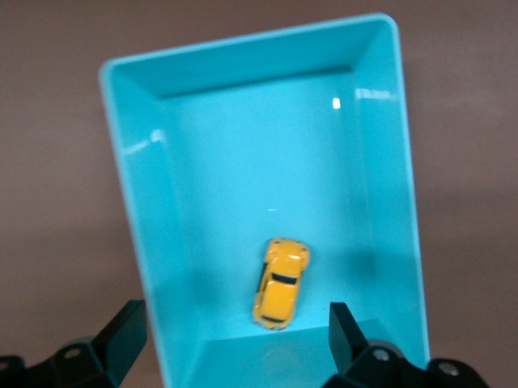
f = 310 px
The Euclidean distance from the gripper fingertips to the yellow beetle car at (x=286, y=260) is 7.4 in.
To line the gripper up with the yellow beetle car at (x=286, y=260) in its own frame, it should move 1.6 in right and 1.3 in down.
